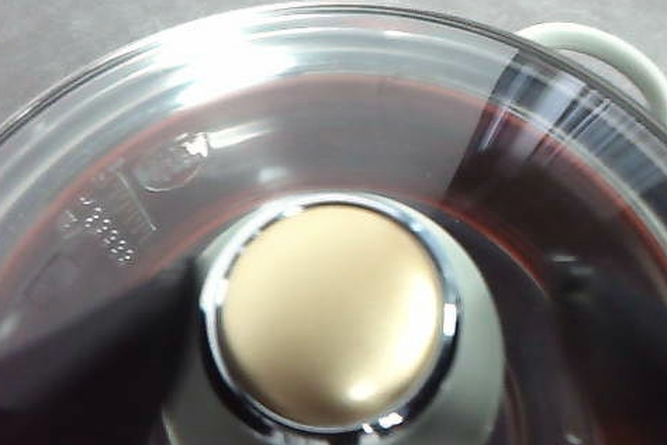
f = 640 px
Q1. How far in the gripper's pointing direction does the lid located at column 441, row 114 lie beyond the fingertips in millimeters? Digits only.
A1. 93

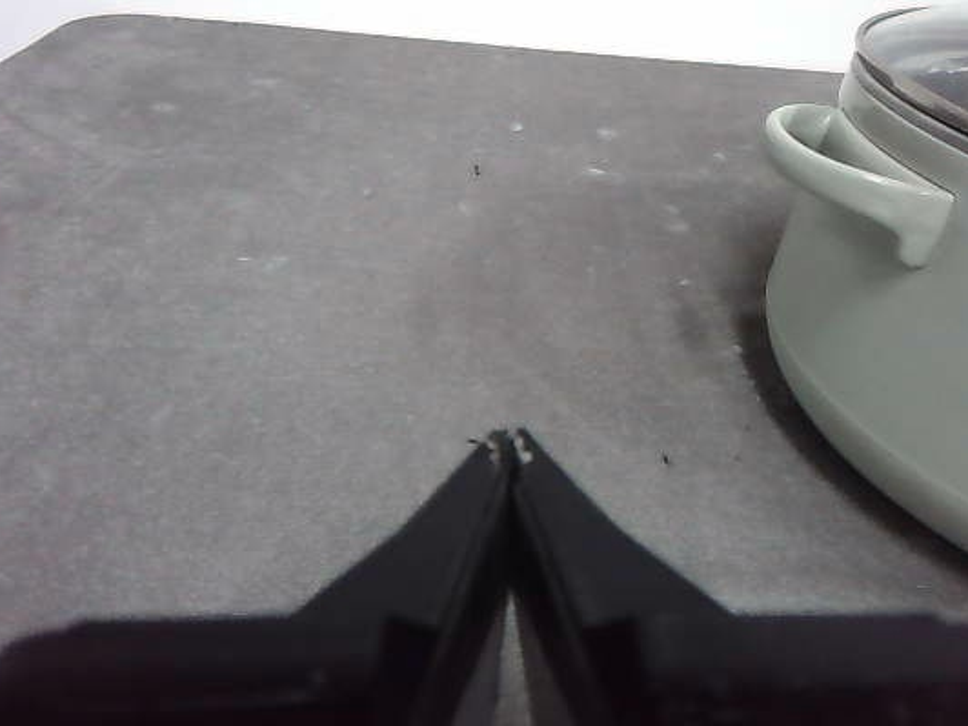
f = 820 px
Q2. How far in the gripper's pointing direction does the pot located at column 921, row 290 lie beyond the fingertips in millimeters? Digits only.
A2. 125

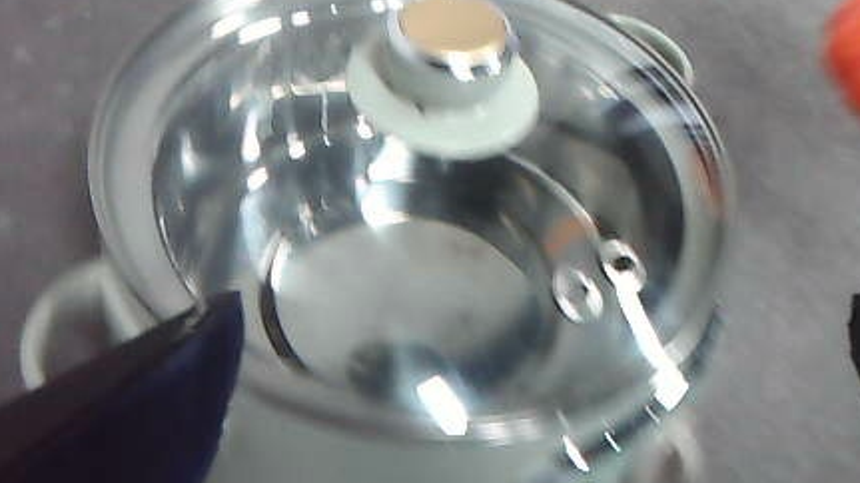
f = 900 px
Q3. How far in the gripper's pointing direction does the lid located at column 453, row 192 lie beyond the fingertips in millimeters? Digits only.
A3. 316

